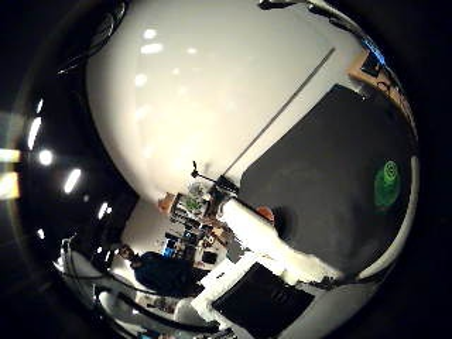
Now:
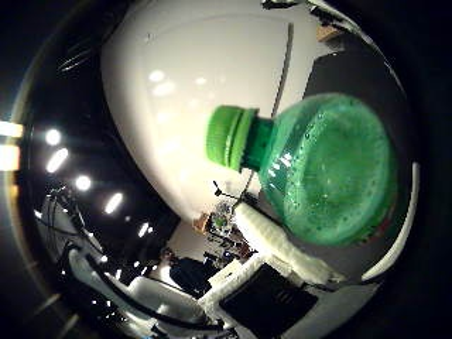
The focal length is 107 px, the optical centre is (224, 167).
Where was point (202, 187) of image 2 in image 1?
[175, 165]
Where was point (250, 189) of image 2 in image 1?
[230, 175]
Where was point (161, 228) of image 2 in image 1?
[120, 207]
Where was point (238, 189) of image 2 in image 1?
[216, 173]
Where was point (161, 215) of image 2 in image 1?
[120, 193]
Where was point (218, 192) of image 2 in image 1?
[194, 174]
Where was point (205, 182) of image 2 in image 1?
[180, 161]
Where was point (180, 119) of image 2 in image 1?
[172, 82]
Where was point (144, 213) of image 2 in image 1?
[103, 191]
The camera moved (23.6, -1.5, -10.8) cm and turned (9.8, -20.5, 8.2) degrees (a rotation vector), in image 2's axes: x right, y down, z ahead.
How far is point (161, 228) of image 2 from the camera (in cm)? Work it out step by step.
Same point in image 1: (120, 207)
Lens distortion: too large to triangulate
Estimated depth: about 475.0 cm
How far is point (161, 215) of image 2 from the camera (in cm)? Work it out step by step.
Same point in image 1: (120, 193)
Lens distortion: too large to triangulate
Estimated depth: about 469.8 cm
